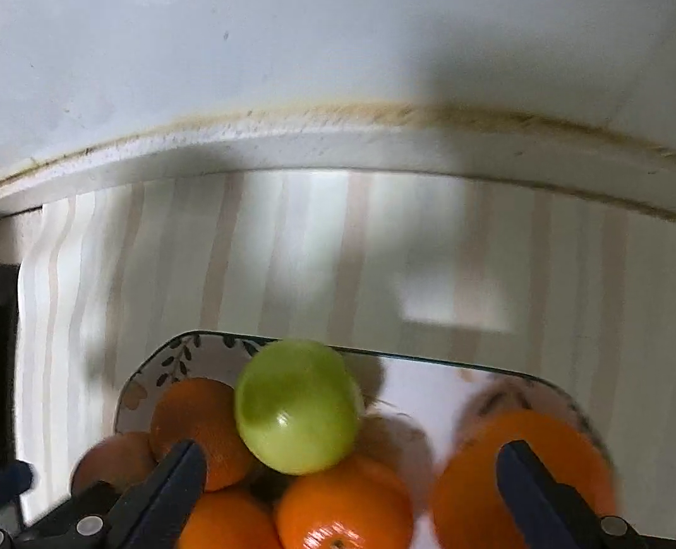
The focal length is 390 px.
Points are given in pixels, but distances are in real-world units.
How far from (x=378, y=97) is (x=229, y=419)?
6.34 inches

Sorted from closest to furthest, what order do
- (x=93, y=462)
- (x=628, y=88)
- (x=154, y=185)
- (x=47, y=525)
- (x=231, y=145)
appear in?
1. (x=47, y=525)
2. (x=628, y=88)
3. (x=93, y=462)
4. (x=231, y=145)
5. (x=154, y=185)

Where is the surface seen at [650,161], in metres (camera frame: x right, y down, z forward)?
(0.149, -0.063, 0.139)

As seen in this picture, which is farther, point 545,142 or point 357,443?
point 357,443

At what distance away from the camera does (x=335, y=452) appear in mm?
139

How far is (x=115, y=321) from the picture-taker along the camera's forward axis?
0.24m

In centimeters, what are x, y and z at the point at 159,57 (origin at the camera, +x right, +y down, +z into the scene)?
(-7.7, -9.9, 14.0)

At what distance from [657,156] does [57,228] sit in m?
0.42

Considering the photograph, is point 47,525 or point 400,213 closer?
point 47,525

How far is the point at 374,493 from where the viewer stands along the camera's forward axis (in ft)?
0.45

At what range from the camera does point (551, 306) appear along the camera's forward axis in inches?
6.98

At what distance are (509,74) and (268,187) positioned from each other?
147 millimetres

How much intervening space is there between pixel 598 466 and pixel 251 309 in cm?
18.7

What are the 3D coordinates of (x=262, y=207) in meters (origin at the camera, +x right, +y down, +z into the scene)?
(-0.044, -0.040, 0.226)

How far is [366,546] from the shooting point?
0.416 feet

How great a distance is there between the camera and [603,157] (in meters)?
0.15

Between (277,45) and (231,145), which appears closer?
(277,45)

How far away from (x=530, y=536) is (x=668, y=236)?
0.19 m

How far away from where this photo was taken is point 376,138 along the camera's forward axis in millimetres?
182

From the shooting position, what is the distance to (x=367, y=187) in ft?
0.70

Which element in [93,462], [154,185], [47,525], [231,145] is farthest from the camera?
[154,185]

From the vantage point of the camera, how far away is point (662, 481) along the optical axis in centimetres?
13.9

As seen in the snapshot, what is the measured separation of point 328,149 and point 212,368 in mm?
131
